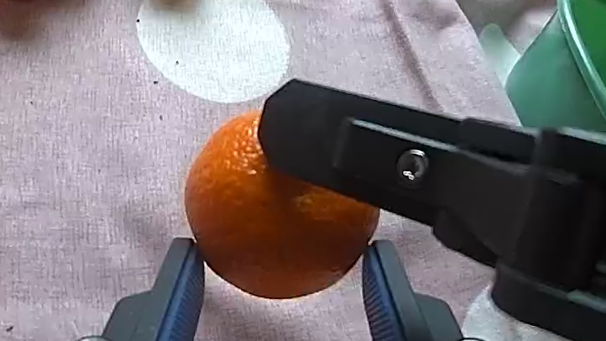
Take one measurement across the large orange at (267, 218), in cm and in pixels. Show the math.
True span ≈ 4.3 cm
Endpoints: (195, 158), (340, 278)
Span in the image = √((340 - 195)² + (278 - 158)²) = 188 px
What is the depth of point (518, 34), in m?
0.331
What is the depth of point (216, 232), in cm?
11.0
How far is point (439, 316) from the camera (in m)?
0.090
